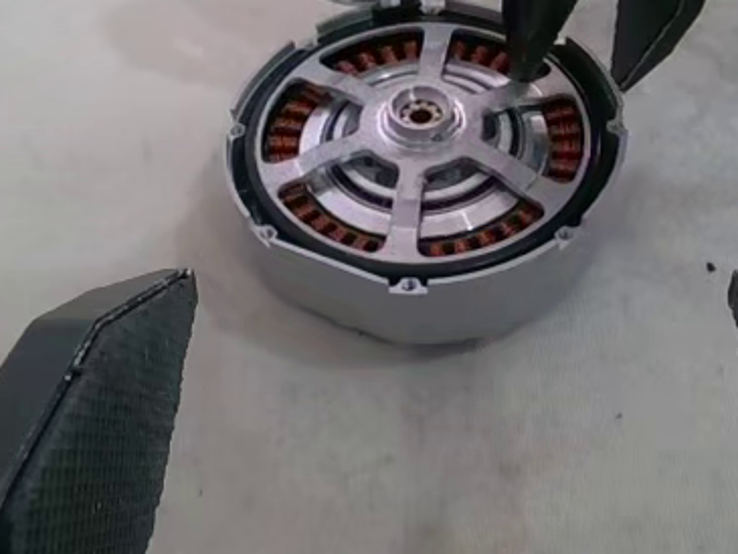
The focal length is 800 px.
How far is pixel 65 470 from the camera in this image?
68 mm

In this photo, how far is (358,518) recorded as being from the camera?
157 millimetres

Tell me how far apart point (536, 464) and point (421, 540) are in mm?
27

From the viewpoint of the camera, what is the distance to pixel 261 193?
0.176 meters

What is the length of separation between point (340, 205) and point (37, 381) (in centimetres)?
10.9

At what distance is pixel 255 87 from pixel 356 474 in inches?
3.66

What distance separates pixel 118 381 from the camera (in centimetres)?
7.9

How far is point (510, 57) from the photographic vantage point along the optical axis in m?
0.187

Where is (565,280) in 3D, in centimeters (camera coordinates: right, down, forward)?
(4.4, 0.1, 17.6)

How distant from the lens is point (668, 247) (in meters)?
0.187

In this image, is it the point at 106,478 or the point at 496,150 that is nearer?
the point at 106,478

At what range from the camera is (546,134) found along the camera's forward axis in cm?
18.2

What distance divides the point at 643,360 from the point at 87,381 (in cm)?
13.0

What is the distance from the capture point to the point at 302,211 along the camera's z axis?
175 mm

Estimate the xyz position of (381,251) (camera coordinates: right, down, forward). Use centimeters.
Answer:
(0.3, -0.5, 16.6)

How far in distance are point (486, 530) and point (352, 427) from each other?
3.4 cm

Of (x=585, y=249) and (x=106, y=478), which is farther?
(x=585, y=249)

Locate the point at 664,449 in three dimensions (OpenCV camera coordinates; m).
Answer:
(0.059, 0.034, 0.158)

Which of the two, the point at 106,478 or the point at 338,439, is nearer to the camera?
the point at 106,478

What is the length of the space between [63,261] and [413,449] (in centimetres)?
9.9

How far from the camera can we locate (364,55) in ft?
0.648
